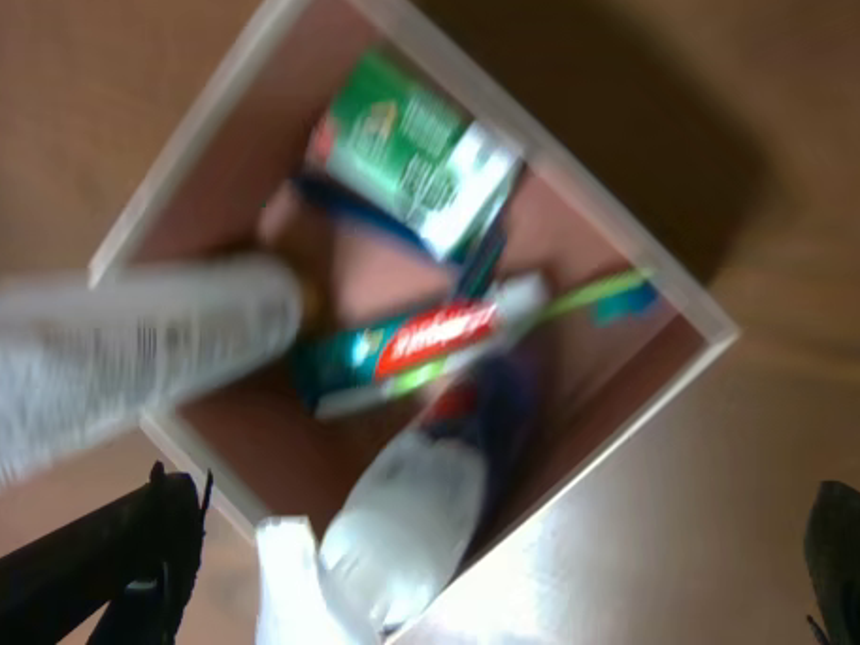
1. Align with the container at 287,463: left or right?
left
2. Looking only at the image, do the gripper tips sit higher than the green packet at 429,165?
no
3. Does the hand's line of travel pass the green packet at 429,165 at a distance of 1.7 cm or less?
no
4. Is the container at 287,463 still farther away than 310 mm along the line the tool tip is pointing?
no
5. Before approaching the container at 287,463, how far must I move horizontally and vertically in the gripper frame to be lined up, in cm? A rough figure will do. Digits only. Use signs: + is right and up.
[-11, -13]
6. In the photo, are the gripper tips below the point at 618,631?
no
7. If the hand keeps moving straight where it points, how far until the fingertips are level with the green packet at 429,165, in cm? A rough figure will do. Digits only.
20
